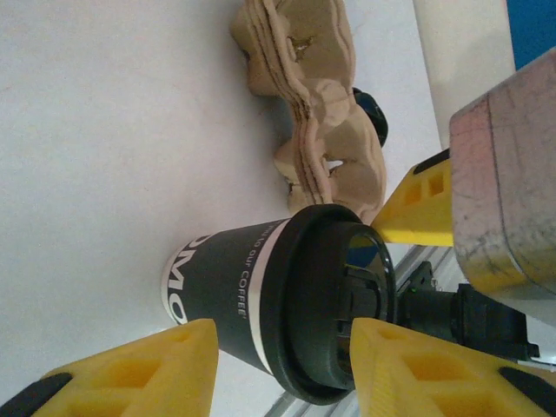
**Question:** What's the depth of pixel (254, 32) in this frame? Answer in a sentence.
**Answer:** The estimated depth of pixel (254, 32) from the camera is 22.9 centimeters.

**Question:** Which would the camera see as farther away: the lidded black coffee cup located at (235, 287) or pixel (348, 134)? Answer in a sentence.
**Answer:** Between the lidded black coffee cup located at (235, 287) and pixel (348, 134), the greater distance from the camera belongs to pixel (348, 134).

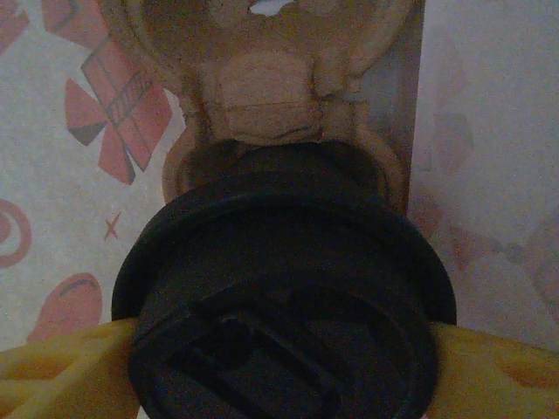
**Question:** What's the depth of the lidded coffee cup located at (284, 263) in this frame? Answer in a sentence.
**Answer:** The estimated depth of the lidded coffee cup located at (284, 263) from the camera is 6.5 centimeters.

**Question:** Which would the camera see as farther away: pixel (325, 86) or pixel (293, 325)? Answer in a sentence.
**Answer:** Between pixel (325, 86) and pixel (293, 325), the greater distance from the camera belongs to pixel (325, 86).

